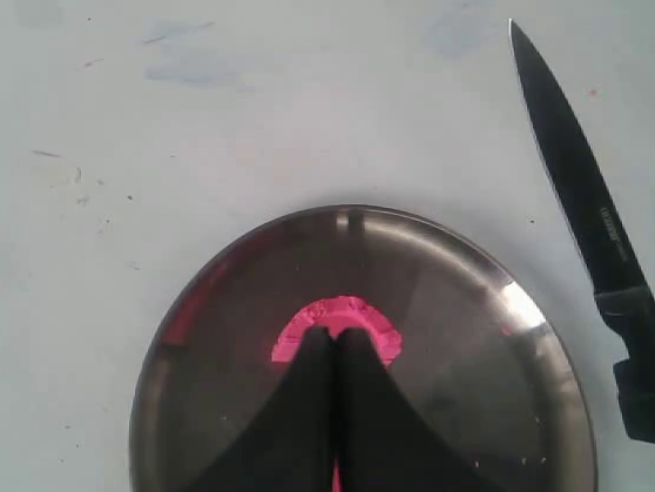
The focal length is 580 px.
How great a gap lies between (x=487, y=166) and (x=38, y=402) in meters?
0.33

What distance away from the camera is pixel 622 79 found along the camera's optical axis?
0.51 m

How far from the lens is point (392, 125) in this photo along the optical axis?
0.43 m

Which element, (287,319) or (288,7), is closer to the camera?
(287,319)

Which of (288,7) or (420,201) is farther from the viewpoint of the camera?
(288,7)

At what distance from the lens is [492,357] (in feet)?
1.20

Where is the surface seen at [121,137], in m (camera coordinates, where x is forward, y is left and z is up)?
(0.377, 0.135, 0.071)

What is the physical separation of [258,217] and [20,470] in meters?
0.18

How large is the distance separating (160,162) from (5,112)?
0.10 m

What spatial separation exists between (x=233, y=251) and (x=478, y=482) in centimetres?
28.8

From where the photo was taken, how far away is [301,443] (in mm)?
77

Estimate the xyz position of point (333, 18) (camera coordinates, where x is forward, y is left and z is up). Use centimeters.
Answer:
(46.7, -0.5, 18.7)

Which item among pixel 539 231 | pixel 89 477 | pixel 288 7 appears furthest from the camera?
pixel 288 7

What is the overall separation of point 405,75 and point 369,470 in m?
0.42

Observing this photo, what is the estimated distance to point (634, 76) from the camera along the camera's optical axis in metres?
0.51

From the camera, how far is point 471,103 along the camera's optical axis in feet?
1.49

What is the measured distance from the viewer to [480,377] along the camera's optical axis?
1.174 feet

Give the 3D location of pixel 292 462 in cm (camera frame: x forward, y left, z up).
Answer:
(7.2, 0.4, -2.6)

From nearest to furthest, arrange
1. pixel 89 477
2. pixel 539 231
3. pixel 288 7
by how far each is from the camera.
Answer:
pixel 89 477, pixel 539 231, pixel 288 7

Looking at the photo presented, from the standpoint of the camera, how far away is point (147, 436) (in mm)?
300

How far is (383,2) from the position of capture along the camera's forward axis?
1.600ft

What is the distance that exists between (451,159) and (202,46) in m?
0.20

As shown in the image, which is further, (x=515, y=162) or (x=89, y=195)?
(x=515, y=162)
